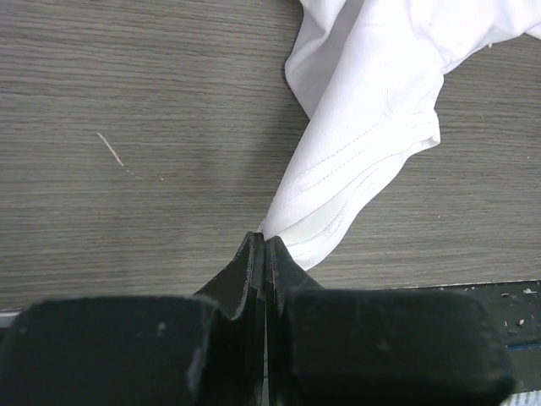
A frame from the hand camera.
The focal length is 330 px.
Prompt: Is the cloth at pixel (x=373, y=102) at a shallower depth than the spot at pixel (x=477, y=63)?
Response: yes

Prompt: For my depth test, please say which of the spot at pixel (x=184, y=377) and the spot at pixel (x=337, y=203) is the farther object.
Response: The spot at pixel (x=337, y=203) is the farther one.

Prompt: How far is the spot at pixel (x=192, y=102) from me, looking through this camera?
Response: It's roughly 0.21 m from the lens.

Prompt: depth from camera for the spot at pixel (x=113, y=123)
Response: Its depth is about 0.20 m.

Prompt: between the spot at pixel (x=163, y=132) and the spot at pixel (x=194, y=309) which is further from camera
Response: The spot at pixel (x=163, y=132), by depth.

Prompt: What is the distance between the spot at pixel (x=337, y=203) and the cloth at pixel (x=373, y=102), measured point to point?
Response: My estimate is 0.06 m.

